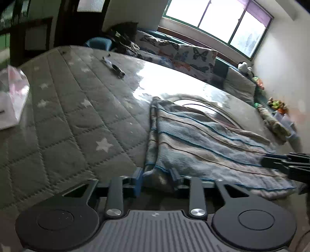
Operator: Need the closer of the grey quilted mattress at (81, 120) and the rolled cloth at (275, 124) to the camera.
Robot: The grey quilted mattress
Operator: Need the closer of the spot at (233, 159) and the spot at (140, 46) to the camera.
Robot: The spot at (233, 159)
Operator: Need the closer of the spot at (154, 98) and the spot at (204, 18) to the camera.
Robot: The spot at (154, 98)
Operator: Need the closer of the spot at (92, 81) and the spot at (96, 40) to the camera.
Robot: The spot at (92, 81)
